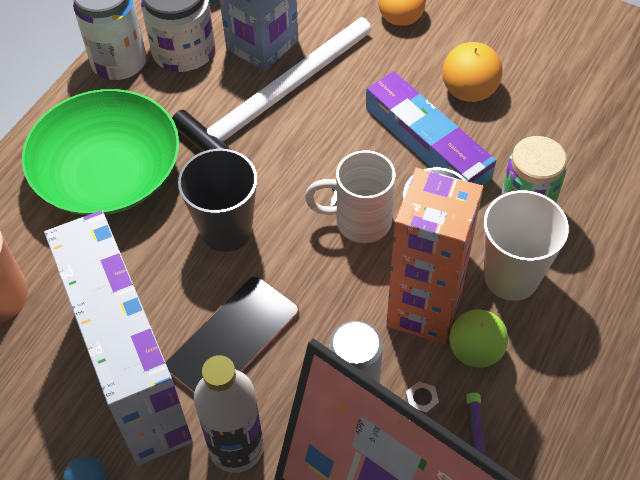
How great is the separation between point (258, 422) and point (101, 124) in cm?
49.2

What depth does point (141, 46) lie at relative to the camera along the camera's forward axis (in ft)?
4.410

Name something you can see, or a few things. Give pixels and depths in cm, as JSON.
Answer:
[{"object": "cup", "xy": [220, 190], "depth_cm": 121.4}, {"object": "box", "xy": [427, 130], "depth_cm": 125.5}]

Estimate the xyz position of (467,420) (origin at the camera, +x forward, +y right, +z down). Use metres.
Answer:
(1.089, 0.159, 0.195)

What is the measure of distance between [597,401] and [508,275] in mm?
167

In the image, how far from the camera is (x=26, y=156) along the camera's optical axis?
123.4 centimetres

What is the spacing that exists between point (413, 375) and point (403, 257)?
0.168m

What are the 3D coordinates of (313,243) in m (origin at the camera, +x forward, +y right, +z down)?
(1.215, -0.008, 0.004)

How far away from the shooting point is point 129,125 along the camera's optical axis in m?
1.298

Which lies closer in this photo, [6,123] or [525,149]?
[525,149]

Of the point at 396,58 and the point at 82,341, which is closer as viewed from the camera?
the point at 82,341

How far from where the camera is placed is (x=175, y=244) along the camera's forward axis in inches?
47.95

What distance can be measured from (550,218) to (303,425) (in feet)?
1.221

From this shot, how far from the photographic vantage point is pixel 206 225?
1152 mm

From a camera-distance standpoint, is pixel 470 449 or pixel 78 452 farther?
pixel 78 452

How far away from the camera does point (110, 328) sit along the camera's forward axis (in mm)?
975

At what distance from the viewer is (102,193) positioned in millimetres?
1256

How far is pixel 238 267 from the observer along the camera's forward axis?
3.933ft
